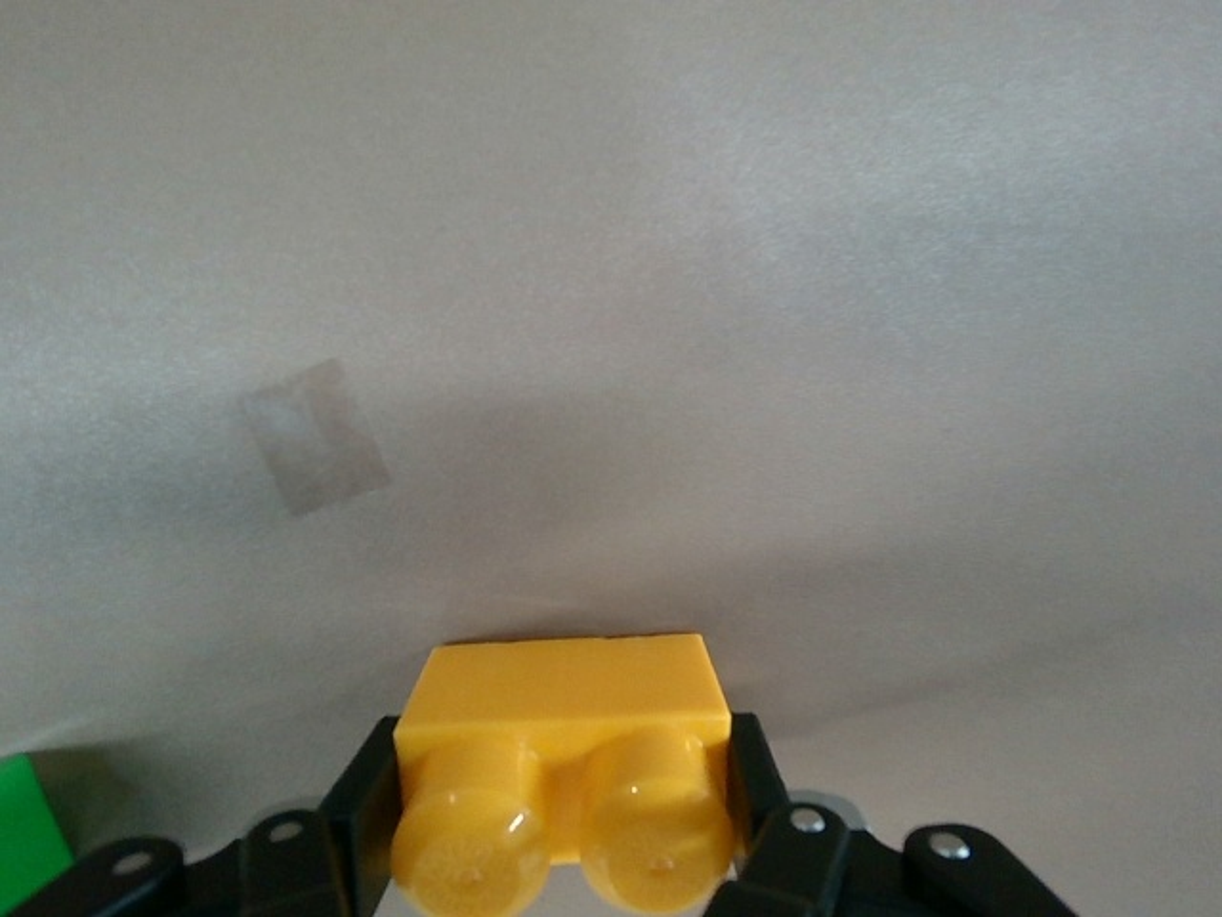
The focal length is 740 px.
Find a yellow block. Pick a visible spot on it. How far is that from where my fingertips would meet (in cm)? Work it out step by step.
Where the fingertips would meet: at (570, 746), depth ≈ 16.4 cm
Yellow block: at (564, 717), depth ≈ 13.7 cm
Ahead = object depth - fingertip depth = 13.7 - 16.4 = -2.7 cm
Right of the fingertips ≈ 0.1 cm
Down from the fingertips ≈ -1.6 cm
Distance = √(ahead² + right² + down²) = √((-2.7)² + 0.1² + (-1.6)²) = 3.1 cm
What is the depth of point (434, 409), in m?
0.165
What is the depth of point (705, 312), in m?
0.166
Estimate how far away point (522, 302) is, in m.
0.163
